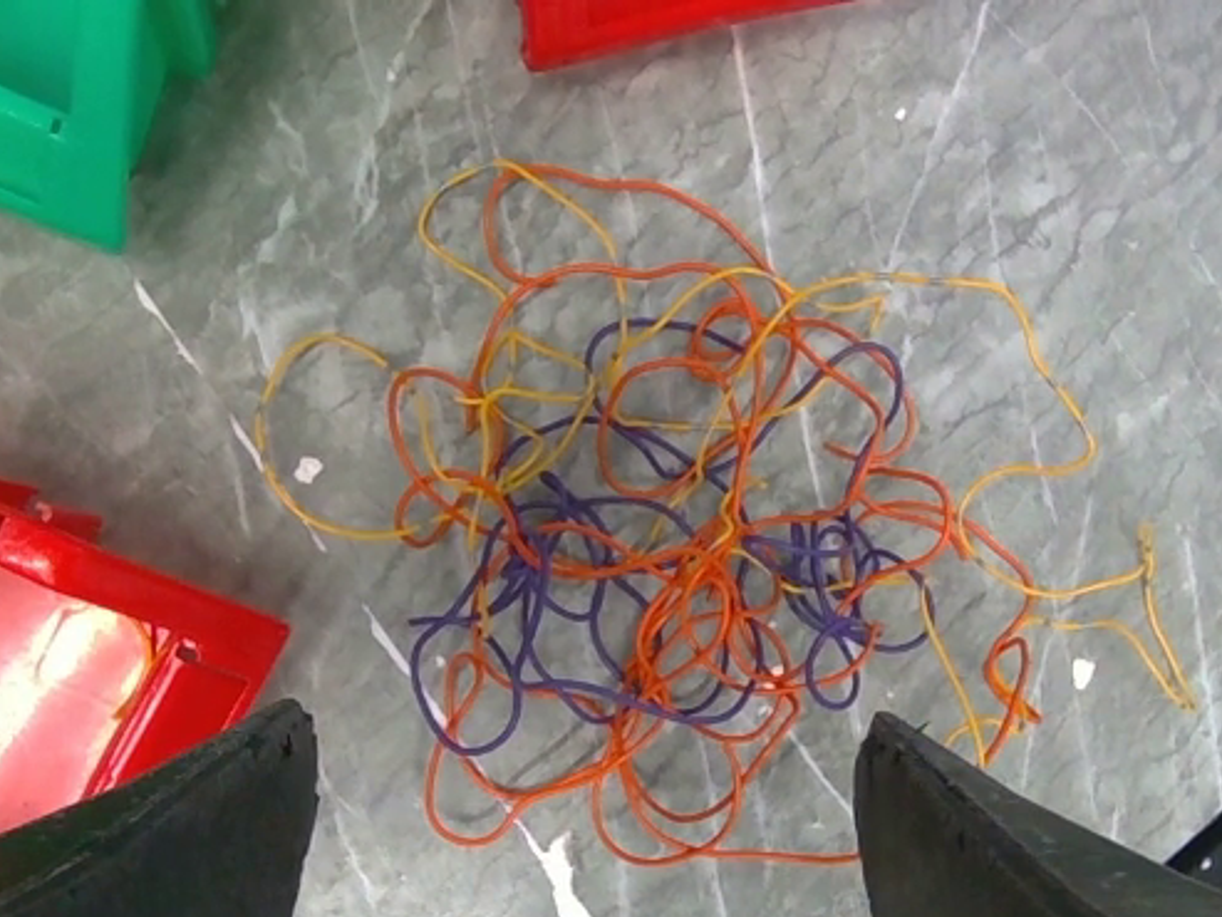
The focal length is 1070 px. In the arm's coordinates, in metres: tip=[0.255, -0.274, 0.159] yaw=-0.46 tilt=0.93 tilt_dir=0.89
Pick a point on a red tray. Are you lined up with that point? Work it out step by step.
Red tray: pixel (65, 667)
Going straight down, the gripper lands at: (455, 671)
Offset right in the image ≈ -0.097 m
Offset up in the image ≈ 0.001 m
Image right, in the arm's axes = (cos(yaw), sin(yaw)) = (cos(-0.46), sin(-0.46)) = (0.896, -0.444)
Image up, in the arm's axes = (-sin(yaw), cos(yaw)) = (0.444, 0.896)
Move = offset right · image right + offset up · image up = -0.097 · (0.896, -0.444) + 0.001 · (0.444, 0.896) = (-0.086, 0.044) m
New position = tip + move = (0.255, -0.274) + (-0.086, 0.044) = (0.169, -0.230) m
Distance to move = √((-0.086)² + 0.044²) = 0.097 m
Lined up (within 0.02 m)? 0.097 ≥ 0.02, so no
